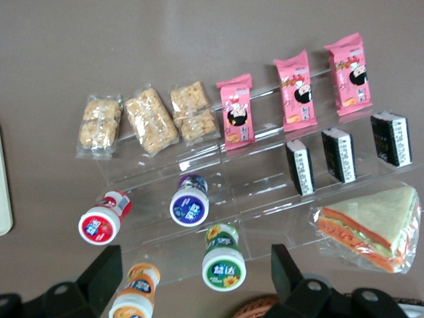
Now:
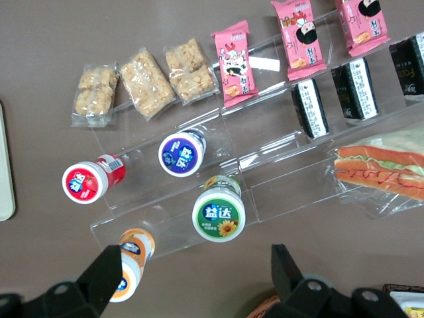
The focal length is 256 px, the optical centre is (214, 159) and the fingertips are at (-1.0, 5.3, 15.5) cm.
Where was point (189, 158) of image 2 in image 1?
[197, 212]
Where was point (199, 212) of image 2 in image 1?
[208, 269]
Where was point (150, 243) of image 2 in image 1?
[157, 276]
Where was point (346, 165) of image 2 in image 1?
[327, 223]
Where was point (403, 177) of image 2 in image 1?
[371, 248]
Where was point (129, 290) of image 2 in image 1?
out of view
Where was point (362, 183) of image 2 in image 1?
[338, 240]
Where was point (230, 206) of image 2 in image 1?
[234, 265]
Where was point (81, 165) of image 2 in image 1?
[97, 213]
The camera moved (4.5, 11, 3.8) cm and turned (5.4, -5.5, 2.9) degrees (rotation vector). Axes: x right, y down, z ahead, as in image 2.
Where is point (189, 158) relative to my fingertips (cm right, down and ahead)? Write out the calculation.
In image 1: (197, 212)
Lens distortion: small
With the camera's turn undone = (197, 212) rotated by (-5.4, 5.5, -2.9) degrees = (225, 238)
Disparity in y = 238 - 158 = 80 px
Pixels from centre = 238 - 159 = 79 px
Depth = (focal length * move down - pixels from centre * move ahead) / disparity = (256 * 11 - 79 * 3.8) / 80 = (2816 - 300.2) / 80 = 2515.8 / 80 = 31.4 cm
Right of the camera = (x - centre x) * depth / focal length = (189 - 214) * 31.4 / 256 = -3.1 cm
Down from the camera = (y - centre y) * depth / focal length = (158 - 159) * 31.4 / 256 = -0.1 cm
Offset = (right, down, depth) - fingertips = (-3.1, -0.1, 31.4) - (-1.0, 5.3, 15.5) = (-2.1, -5.4, 15.9) cm
Between the fingers? no
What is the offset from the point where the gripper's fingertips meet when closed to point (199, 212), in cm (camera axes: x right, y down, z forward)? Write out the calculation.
In image 1: (208, 269)
Lens distortion: small
With the camera's turn undone = (208, 269) rotated by (-5.4, 5.5, -2.9) degrees = (239, 299)
Disparity in y = 299 - 212 = 87 px
Pixels from centre = 299 - 159 = 140 px
Depth = (focal length * move down - pixels from centre * move ahead) / disparity = (256 * 11 - 140 * 3.8) / 87 = (2816 - 532) / 87 = 2284 / 87 = 26.3 cm
Right of the camera = (x - centre x) * depth / focal length = (199 - 214) * 26.3 / 256 = -1.5 cm
Down from the camera = (y - centre y) * depth / focal length = (212 - 159) * 26.3 / 256 = 5.4 cm
Offset = (right, down, depth) - fingertips = (-1.5, 5.4, 26.3) - (-1.0, 5.3, 15.5) = (-0.5, 0.1, 10.8) cm
Between the fingers? no
